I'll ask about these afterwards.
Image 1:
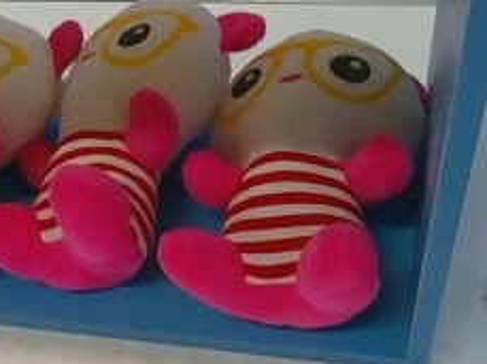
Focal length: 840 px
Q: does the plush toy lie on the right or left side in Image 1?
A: right
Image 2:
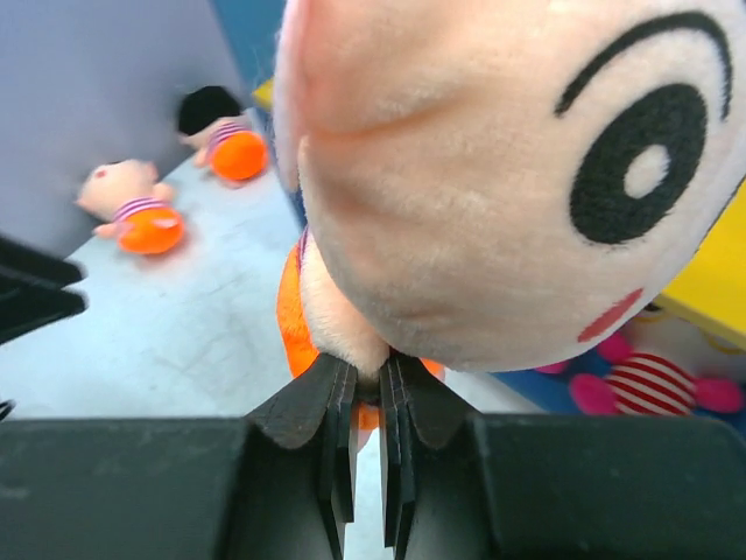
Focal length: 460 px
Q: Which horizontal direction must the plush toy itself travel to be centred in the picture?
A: right
